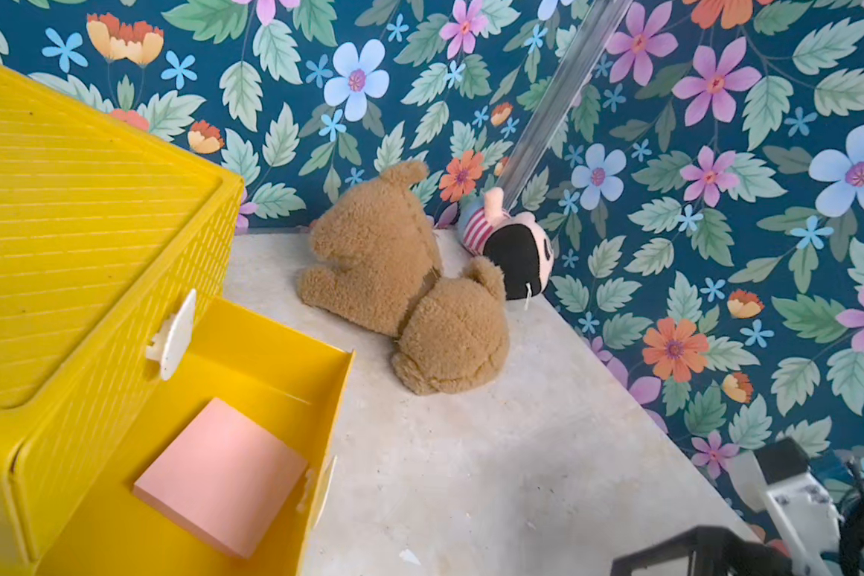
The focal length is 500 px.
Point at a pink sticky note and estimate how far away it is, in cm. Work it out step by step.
Pixel: (223, 477)
Endpoints: (171, 443), (277, 513)
Apparent size = √((277 - 171)² + (513 - 443)²) = 127 px
Actual size ≈ 7.5 cm
Distance from the camera = focal length × actual size / apparent size = 500 × 7.5 / 127 = 29.5 cm
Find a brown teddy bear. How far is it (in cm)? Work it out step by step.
Pixel: (382, 285)
Endpoints: (340, 199), (473, 387)
Apparent size = √((473 - 340)² + (387 - 199)²) = 230 px
Actual size ≈ 22.4 cm
Distance from the camera = focal length × actual size / apparent size = 500 × 22.4 / 230 = 48.7 cm
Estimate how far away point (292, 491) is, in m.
0.317
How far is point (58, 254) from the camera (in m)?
0.195
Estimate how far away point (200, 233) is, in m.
0.239
